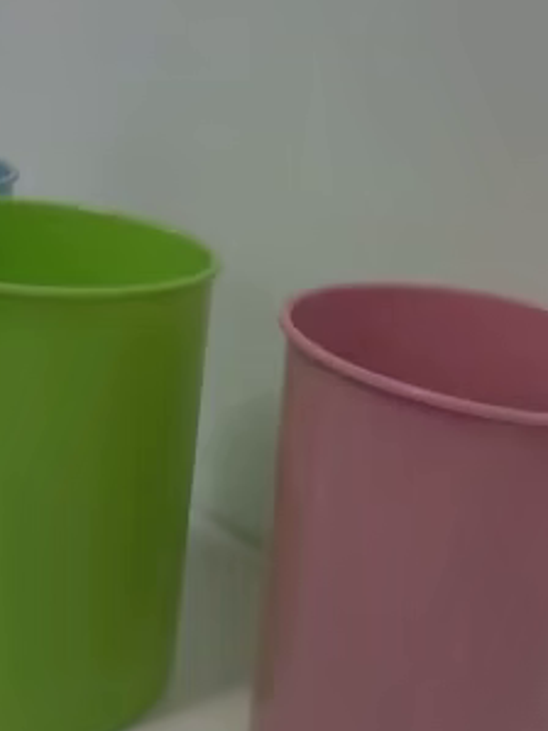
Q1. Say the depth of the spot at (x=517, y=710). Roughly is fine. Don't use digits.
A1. fourteen inches

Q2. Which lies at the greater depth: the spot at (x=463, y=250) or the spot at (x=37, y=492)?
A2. the spot at (x=463, y=250)

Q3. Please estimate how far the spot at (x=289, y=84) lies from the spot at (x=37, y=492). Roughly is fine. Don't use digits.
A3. eleven inches

